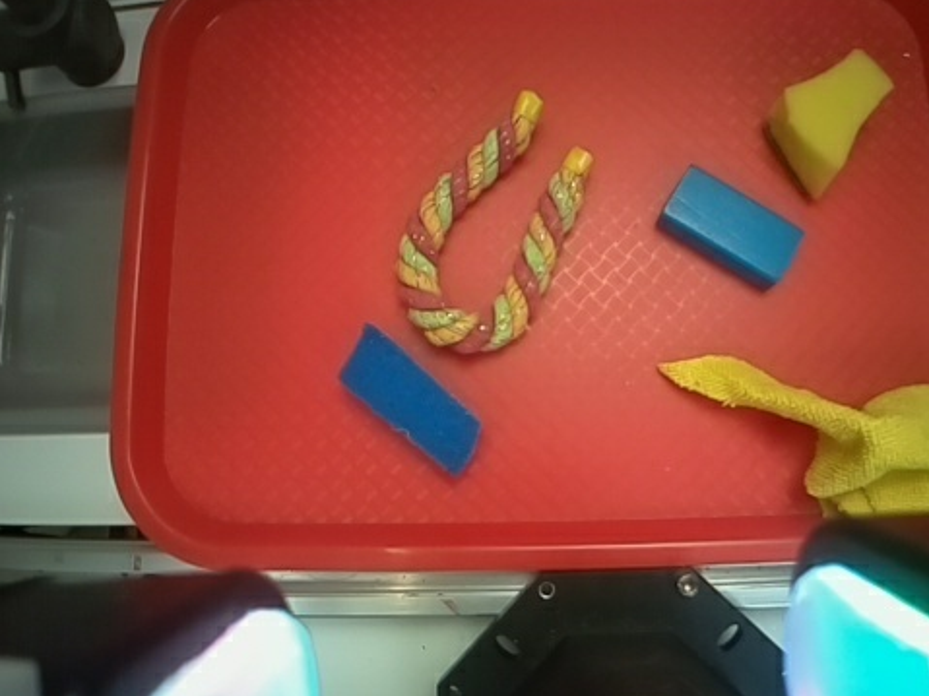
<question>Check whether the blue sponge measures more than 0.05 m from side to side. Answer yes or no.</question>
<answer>no</answer>
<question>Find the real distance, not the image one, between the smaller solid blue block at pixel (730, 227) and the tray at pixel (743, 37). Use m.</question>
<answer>around 0.10 m</answer>
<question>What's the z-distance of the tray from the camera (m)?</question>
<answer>around 0.30 m</answer>
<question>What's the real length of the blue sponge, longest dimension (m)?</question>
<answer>around 0.07 m</answer>
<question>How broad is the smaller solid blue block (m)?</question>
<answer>around 0.03 m</answer>
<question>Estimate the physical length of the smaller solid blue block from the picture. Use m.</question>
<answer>around 0.06 m</answer>
